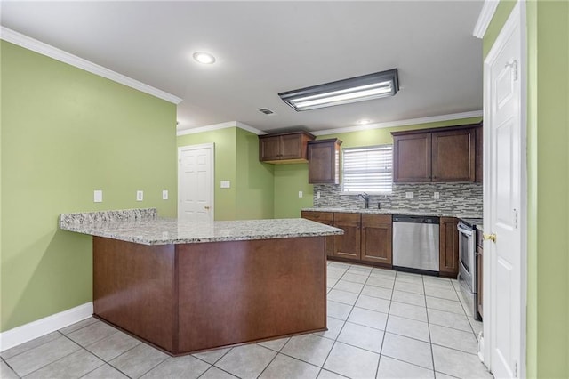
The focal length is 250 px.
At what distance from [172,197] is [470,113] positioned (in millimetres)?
4451

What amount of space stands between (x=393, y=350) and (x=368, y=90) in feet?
7.97

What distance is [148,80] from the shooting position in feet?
8.75

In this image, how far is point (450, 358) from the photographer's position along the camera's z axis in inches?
67.6

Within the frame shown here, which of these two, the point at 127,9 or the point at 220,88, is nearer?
the point at 127,9

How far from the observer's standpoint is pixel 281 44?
2027 mm

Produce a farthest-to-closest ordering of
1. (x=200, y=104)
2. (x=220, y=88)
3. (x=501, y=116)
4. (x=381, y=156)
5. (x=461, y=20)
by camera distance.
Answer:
(x=381, y=156) → (x=200, y=104) → (x=220, y=88) → (x=461, y=20) → (x=501, y=116)

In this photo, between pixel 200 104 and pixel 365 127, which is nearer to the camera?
pixel 200 104

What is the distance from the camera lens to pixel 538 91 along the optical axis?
1.02m

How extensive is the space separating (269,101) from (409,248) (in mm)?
2877

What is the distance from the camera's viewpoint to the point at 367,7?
1606 mm

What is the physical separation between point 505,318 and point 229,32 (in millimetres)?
2573

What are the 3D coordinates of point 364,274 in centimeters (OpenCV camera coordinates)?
(114, 122, 351)

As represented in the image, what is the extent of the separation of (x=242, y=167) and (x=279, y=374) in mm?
3352

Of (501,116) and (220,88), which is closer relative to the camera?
(501,116)

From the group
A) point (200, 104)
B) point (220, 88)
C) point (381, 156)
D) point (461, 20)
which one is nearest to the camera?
point (461, 20)

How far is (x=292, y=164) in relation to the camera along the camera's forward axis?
506 cm

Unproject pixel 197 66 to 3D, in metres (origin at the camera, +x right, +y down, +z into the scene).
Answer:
(-0.84, -1.19, 2.38)

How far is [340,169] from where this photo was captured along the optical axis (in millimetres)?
4641

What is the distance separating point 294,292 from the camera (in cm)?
200

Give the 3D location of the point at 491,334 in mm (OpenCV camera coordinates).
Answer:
(1319, 922, 1563)

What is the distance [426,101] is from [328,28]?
216cm

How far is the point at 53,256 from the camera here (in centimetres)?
212
